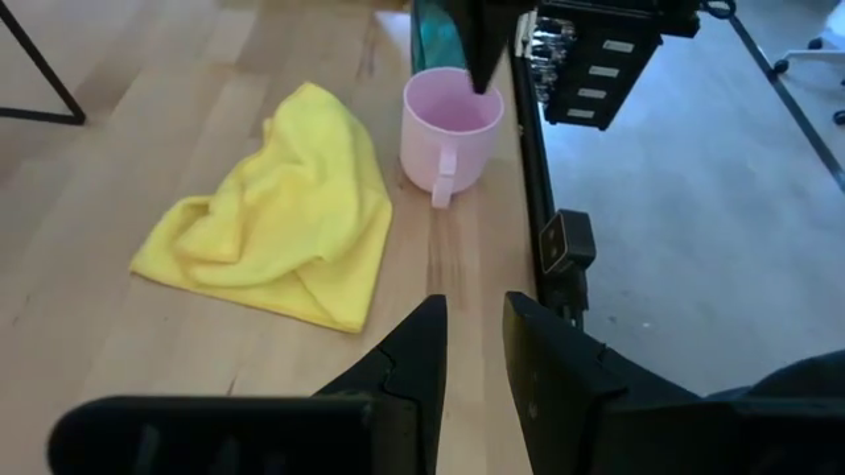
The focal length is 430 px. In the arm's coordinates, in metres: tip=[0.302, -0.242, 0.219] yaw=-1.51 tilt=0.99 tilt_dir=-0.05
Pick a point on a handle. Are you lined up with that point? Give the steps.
Handle: pixel (446, 165)
Going straight down, the gripper lands at: (386, 464)
Offset right in the picture: about 0.031 m
Offset up in the picture: about 0.211 m
Picture right, in the arm's axes = (cos(yaw), sin(yaw)) = (cos(-1.51), sin(-1.51)) = (0.061, -0.998)
Picture up, in the arm's axes = (-sin(yaw), cos(yaw)) = (0.998, 0.061)
Move = offset right * picture right + offset up * picture up = 0.031 * (0.061, -0.998) + 0.211 * (0.998, 0.061) = (0.212, -0.018) m
Target = tip + move = (0.302, -0.242) + (0.212, -0.018) = (0.514, -0.260) m
Distance to move = sqrt(0.212^2 + (-0.018)^2) = 0.213 m
Lined up (within 0.02 m)? 0.213 >= 0.02, so no
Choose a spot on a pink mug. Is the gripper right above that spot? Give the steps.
Pink mug: pixel (450, 116)
Going straight down, the gripper lands at: (386, 464)
Offset right in the picture: about 0.041 m
Offset up in the picture: about 0.293 m
Picture right, in the arm's axes = (cos(yaw), sin(yaw)) = (cos(-1.51), sin(-1.51)) = (0.061, -0.998)
Picture up, in the arm's axes = (-sin(yaw), cos(yaw)) = (0.998, 0.061)
Move = offset right * picture right + offset up * picture up = 0.041 * (0.061, -0.998) + 0.293 * (0.998, 0.061) = (0.295, -0.023) m
Target = tip + move = (0.302, -0.242) + (0.295, -0.023) = (0.597, -0.265) m
Distance to move = sqrt(0.295^2 + (-0.023)^2) = 0.296 m
Lined up (within 0.02 m)? 0.296 >= 0.02, so no
